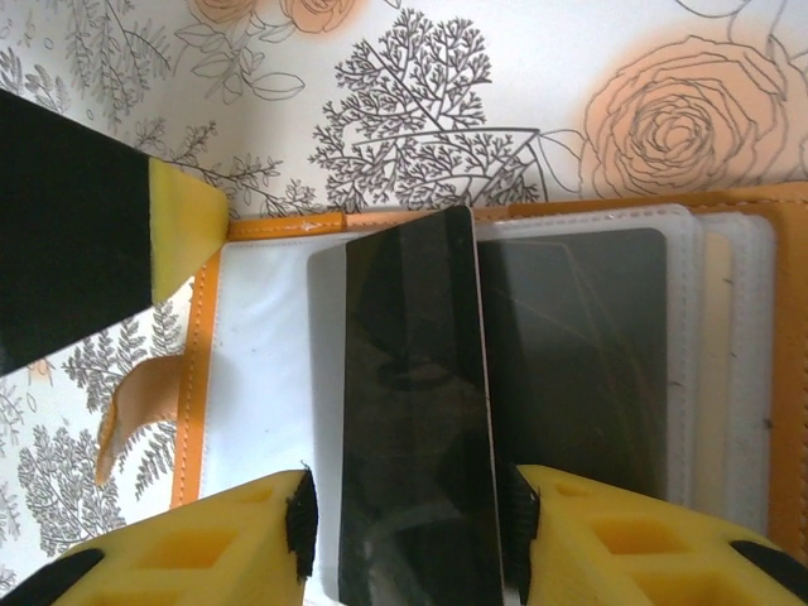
Hauling the dark rectangular plastic card seen at (x=419, y=539) over to the thin credit card seen at (x=573, y=302), which side of the dark rectangular plastic card seen at (x=419, y=539) is the trailing side, left or right?
Left.
Want the thin credit card seen at (x=573, y=302) farther from the image centre? Push it from which side, left or right?
Left.
If you pan a magnifier upward starting at the photo's bottom edge, which of the dark rectangular plastic card seen at (x=419, y=539) or the thin credit card seen at (x=573, y=302) does it pass over first?
The dark rectangular plastic card.
With y pointing up, when moving the mouse from the dark rectangular plastic card seen at (x=419, y=539) to the thin credit card seen at (x=573, y=302), is the vertical offset positive or negative?
Positive.
